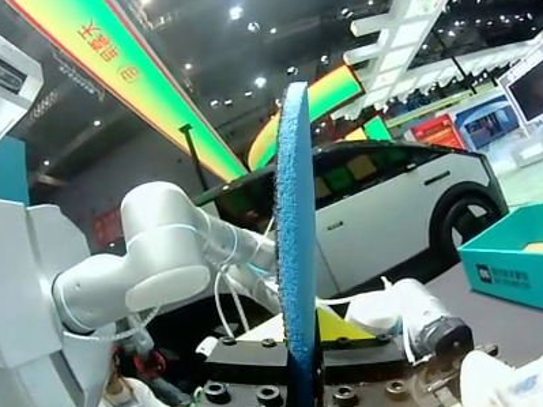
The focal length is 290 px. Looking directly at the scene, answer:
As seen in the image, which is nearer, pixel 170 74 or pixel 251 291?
pixel 251 291

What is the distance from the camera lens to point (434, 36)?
6.30 metres

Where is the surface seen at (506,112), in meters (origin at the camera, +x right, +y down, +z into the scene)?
(6.115, -2.475, 5.448)

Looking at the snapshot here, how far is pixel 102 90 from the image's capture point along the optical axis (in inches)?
194.78

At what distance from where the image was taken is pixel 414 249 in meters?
2.52

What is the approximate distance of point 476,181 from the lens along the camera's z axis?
99.93 inches

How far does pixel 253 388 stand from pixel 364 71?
319.08 inches

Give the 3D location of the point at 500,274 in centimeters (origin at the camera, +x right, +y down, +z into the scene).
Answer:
(53.2, 16.8, 50.7)

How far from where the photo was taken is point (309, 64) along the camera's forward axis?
678.6 centimetres

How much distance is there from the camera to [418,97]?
6761mm

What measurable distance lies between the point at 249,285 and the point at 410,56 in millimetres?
8236

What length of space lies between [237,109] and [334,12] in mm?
3394

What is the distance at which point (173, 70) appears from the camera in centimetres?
566.1

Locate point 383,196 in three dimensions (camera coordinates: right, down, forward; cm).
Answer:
(106.2, -6.7, 261.0)

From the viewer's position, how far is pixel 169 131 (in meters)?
6.33

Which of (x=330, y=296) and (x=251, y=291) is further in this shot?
(x=330, y=296)

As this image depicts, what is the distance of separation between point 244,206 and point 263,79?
489.1 cm

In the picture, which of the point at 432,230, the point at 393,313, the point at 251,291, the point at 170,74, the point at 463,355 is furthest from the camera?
the point at 170,74

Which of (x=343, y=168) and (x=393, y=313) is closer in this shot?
(x=393, y=313)

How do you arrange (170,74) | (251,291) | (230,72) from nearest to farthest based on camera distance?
(251,291) → (170,74) → (230,72)

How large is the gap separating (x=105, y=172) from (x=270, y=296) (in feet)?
23.05

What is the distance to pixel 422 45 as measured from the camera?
6.45 m

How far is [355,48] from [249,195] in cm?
583.9
